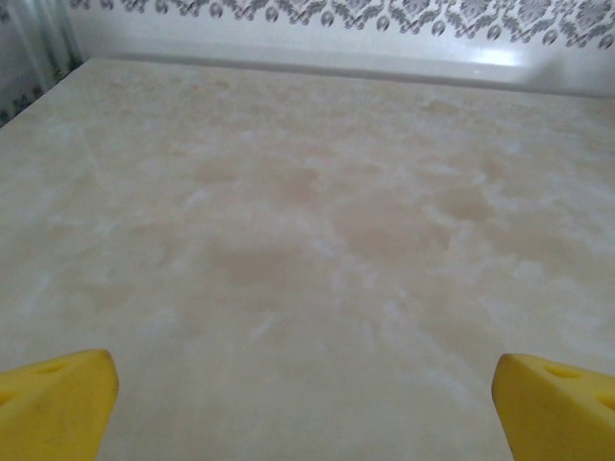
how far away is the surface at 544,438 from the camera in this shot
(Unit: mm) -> 76 mm
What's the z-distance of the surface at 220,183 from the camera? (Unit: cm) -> 25.7 cm
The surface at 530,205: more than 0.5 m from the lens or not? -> Nope
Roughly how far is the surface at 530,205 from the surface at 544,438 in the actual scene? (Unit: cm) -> 22.2 cm
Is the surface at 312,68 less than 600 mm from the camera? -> Yep
